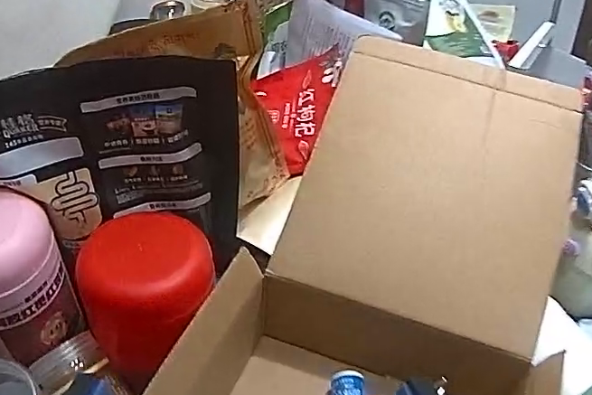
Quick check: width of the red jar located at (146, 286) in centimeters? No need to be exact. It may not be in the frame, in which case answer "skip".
9
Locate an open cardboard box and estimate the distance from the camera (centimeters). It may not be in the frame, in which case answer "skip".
(195, 378), 38 cm
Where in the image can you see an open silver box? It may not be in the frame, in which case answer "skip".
skip
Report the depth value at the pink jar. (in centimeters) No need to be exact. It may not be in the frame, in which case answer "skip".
38
